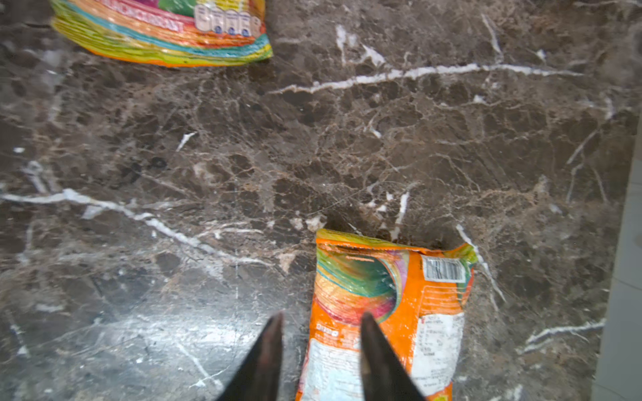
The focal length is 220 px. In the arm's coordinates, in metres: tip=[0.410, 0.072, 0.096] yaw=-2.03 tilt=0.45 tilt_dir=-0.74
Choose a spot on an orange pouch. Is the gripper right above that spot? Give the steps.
Orange pouch: at (392, 305)
Spot straight below the gripper: (304, 262)
Gap right in the image ≈ 0.055 m
Gap up in the image ≈ -0.017 m
Image right, in the arm's axes = (cos(yaw), sin(yaw)) = (cos(-2.03), sin(-2.03)) = (-0.443, -0.896)
Image up, in the arm's axes = (-sin(yaw), cos(yaw)) = (0.896, -0.443)
Move = gap right · image right + gap up · image up = 0.055 · (-0.443, -0.896) + (-0.017) · (0.896, -0.443) = (-0.040, -0.042) m
Target = tip + move = (0.410, 0.072) + (-0.040, -0.042) = (0.370, 0.030) m
Distance to move = √((-0.040)² + (-0.042)²) = 0.058 m
Lined up (within 0.02 m)? 0.058 ≥ 0.02, so no
